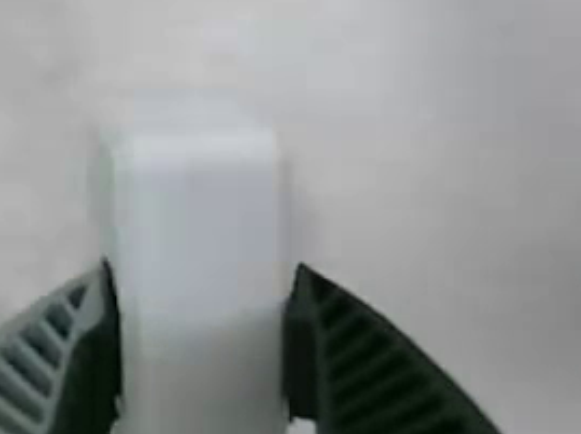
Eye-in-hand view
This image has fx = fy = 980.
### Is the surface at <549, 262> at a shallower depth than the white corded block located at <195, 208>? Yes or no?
No

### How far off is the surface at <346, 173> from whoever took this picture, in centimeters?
13.8 cm or so.

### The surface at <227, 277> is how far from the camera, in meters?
I'd estimate 0.117 m.

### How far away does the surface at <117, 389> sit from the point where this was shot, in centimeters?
12.1 cm.

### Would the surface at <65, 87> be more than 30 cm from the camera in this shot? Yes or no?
No

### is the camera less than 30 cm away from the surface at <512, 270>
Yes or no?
Yes

